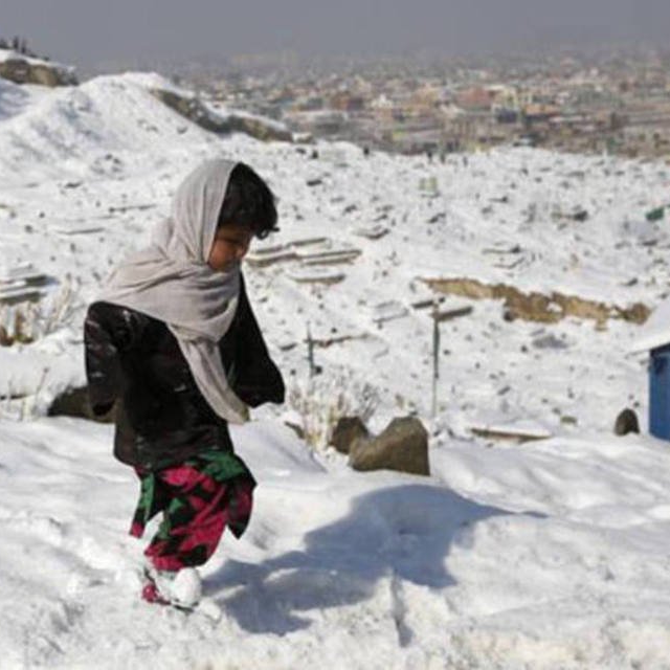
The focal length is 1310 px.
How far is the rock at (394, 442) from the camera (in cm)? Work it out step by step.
Edges: (349, 453), (429, 453)
True size ≈ 32.1 cm
Size in the image = 429 - 349 = 80 px
Depth = focal length × true size / size in the image = 1310 × 32.1 / 80 = 525.6 cm
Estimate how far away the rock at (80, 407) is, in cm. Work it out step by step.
Edges: (46, 409), (114, 417)
True size ≈ 32.7 cm
Size in the image = √((114 - 46)² + (417 - 409)²) = 68 px
Depth = focal length × true size / size in the image = 1310 × 32.7 / 68 = 630.0 cm
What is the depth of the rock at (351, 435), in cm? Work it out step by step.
Edges: (331, 446), (361, 419)
True size ≈ 19.7 cm
Size in the image = √((361 - 331)² + (446 - 419)²) = 40 px
Depth = focal length × true size / size in the image = 1310 × 19.7 / 40 = 645.2 cm
